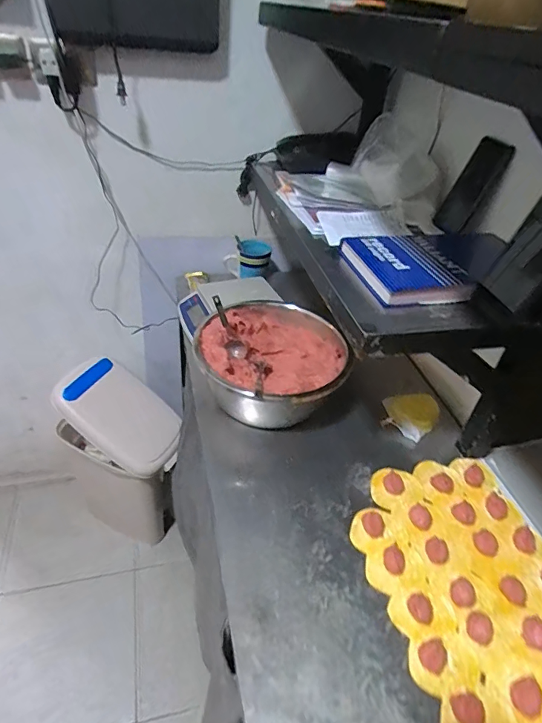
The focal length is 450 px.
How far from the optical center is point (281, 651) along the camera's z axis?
0.543 meters

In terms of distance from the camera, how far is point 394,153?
33.68 inches

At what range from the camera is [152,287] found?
4.016 ft

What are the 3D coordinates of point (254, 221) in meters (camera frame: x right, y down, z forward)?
(-0.043, -0.374, 1.198)

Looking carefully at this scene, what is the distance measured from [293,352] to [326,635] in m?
0.487

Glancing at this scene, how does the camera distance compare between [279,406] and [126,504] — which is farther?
[126,504]

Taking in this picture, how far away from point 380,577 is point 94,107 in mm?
1012

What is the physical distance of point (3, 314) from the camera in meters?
1.331

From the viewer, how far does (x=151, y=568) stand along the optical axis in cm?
134.1

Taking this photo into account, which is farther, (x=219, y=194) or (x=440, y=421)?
(x=219, y=194)

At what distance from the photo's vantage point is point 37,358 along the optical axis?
55.94 inches

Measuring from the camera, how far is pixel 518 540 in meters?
0.675

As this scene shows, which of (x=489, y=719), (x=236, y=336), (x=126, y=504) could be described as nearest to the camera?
(x=489, y=719)

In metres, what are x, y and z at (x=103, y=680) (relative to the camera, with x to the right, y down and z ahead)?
(-0.426, 0.810, 1.135)

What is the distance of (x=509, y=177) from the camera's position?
755 mm

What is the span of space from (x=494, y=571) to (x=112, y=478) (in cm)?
128.9

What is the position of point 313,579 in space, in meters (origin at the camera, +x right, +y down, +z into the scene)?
(0.057, 0.295, 0.607)

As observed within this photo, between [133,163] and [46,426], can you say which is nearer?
[133,163]

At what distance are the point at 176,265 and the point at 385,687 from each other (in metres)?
0.979

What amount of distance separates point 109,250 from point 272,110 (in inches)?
24.94

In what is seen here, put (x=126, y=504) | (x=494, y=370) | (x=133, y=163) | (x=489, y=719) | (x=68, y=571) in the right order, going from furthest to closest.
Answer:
(x=126, y=504)
(x=68, y=571)
(x=133, y=163)
(x=494, y=370)
(x=489, y=719)

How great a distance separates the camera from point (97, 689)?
1.121 meters

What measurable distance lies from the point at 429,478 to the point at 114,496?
117.0 centimetres
